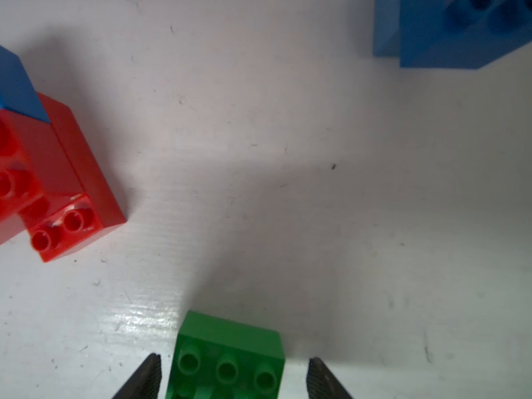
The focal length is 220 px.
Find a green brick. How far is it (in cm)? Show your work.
Pixel: (228, 360)
Endpoints: (174, 354), (281, 375)
Size in the image = sqrt((281 - 174)**2 + (375 - 354)**2) = 109 px
Actual size ~ 4.3 cm
Depth = focal length * actual size / size in the image = 220 * 4.3 / 109 = 8.7 cm
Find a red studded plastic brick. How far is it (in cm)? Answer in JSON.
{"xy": [2, 169], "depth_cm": 7.2}
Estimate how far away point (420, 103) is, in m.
0.096
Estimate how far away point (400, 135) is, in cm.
9.8
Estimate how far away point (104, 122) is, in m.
0.103
